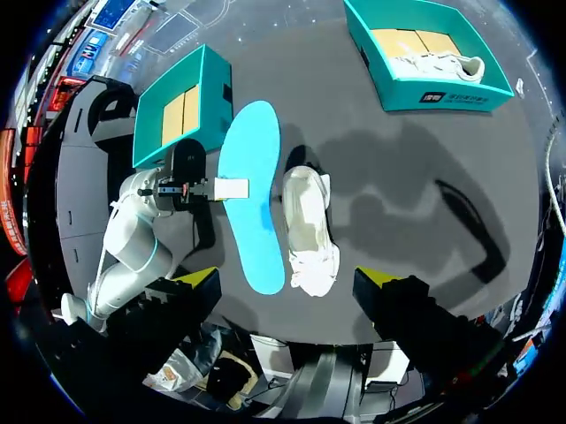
Q1. I'm trying to tell which is farther from the camera, the surface at [259, 261] or the surface at [317, 71].
A1. The surface at [317, 71] is farther.

Q2. I need to know which of the surface at [200, 197] and the surface at [225, 277] is farther from the camera.
A2. The surface at [225, 277], it's more distant.

Q3. Compare the depth of the surface at [345, 200] and the surface at [252, 124]; which is closer to the camera?
A3. The surface at [252, 124] is nearer the lens.

Q4. How far is the surface at [200, 197] to the surface at [317, 71]?
A4. roughly 422 mm

Q5. Tell me the distance from the viewpoint to the surface at [134, 278].
A5. Estimated at 283 mm.

Q6. Measure the straight-line distance from the surface at [252, 124] to the surface at [225, 277].
A6. Straight line: 480 mm.

Q7. In the actual world, the surface at [259, 261] is how far from the surface at [134, 278]?
A7. approx 316 mm

